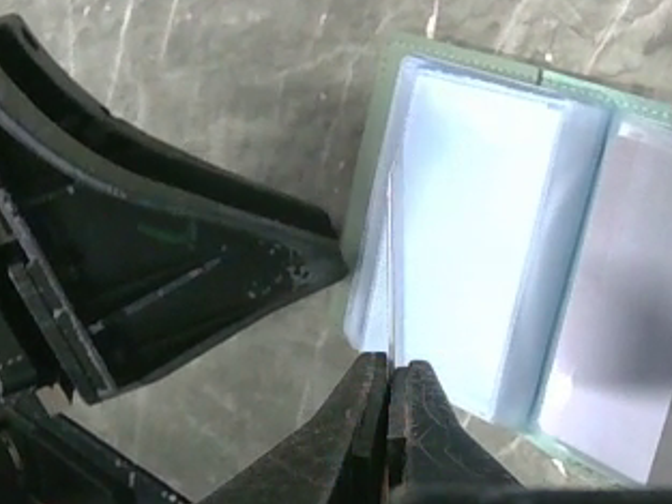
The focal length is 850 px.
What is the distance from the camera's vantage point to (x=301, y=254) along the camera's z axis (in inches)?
10.55

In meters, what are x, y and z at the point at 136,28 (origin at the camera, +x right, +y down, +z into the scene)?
(-0.084, -0.095, 0.373)

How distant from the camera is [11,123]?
8.78 inches

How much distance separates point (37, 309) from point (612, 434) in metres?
0.158

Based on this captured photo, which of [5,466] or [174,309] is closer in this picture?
[174,309]

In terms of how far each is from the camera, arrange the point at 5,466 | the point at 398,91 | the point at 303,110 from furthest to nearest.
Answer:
1. the point at 5,466
2. the point at 303,110
3. the point at 398,91

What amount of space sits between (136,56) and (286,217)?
0.145 m

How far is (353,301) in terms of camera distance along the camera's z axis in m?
0.286

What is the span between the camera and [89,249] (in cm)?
24.1

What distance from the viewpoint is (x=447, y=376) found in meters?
0.251

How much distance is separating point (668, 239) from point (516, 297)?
47 millimetres

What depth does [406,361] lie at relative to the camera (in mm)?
263

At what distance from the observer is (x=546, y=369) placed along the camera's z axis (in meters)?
0.231

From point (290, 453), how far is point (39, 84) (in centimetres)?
18.4

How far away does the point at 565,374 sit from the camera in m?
0.225

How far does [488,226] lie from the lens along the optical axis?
0.238 meters

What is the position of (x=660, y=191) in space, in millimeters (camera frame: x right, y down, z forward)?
(80, -15, 203)

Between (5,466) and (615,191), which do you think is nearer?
(615,191)

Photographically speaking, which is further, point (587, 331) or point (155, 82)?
point (155, 82)

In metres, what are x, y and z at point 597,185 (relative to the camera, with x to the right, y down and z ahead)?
(0.069, -0.017, 0.216)

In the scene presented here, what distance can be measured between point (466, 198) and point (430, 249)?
2.1cm

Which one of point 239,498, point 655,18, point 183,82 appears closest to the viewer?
point 239,498

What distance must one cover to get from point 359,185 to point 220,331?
0.226 ft
